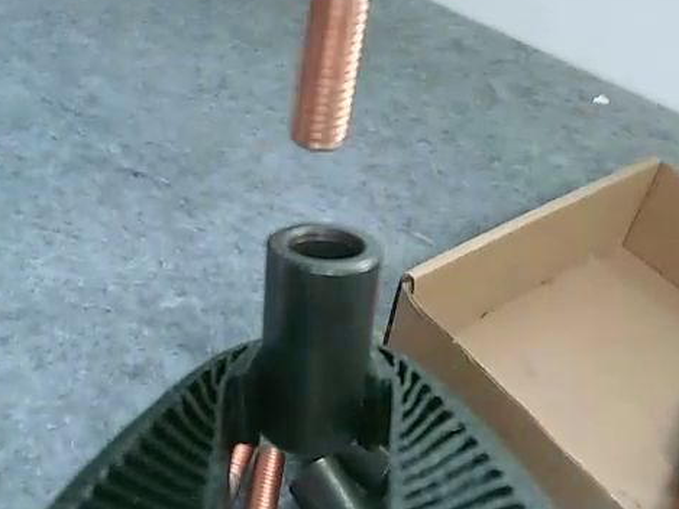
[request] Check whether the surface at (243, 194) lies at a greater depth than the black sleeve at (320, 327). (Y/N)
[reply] Y
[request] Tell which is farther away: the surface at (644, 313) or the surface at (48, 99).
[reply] the surface at (48, 99)
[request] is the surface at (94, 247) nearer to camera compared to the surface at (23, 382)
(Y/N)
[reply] N
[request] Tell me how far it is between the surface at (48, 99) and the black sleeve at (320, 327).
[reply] 31 cm
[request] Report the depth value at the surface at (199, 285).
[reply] 27 cm
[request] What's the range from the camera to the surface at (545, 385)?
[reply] 26 cm
